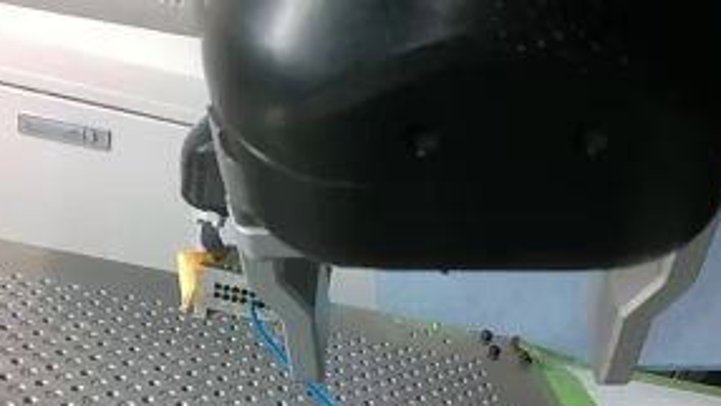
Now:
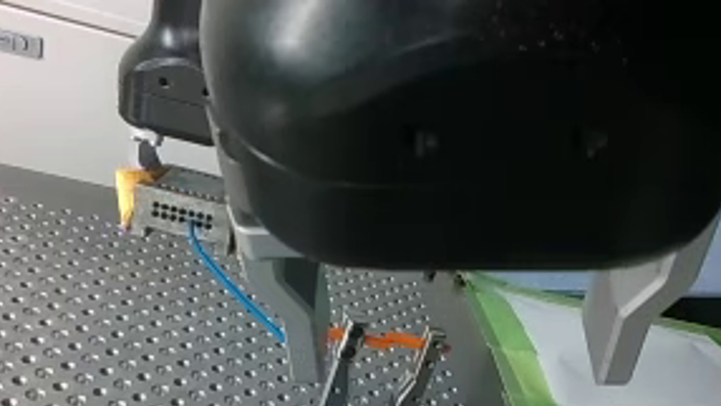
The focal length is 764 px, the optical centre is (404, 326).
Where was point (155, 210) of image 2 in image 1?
[216, 291]
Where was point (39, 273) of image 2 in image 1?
[100, 360]
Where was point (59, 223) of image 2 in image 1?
[121, 309]
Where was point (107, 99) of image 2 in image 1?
[171, 184]
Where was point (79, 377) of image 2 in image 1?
out of view
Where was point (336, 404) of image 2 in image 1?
out of view
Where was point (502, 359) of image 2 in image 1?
out of view
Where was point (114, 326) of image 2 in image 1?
out of view
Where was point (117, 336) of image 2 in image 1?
out of view
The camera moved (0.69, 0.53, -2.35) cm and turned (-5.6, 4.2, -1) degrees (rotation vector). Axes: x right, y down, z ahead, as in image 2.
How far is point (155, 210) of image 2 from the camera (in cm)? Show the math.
Match in image 1: (216, 291)
Lens distortion: small
Without the rotation = (216, 291) rotated by (5.6, -4.2, 1) degrees = (155, 210)
Shift in x = 155 - 155 = 0 px, too small to triangulate
Estimated depth ≈ 35.0 cm
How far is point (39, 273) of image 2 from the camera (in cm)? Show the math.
Match in image 1: (100, 360)
Lens distortion: small
Without the rotation = (100, 360) rotated by (5.6, -4.2, 1) degrees = (33, 279)
Shift in x = 33 - 39 = -6 px, too small to triangulate
Estimated depth ≈ 49.4 cm
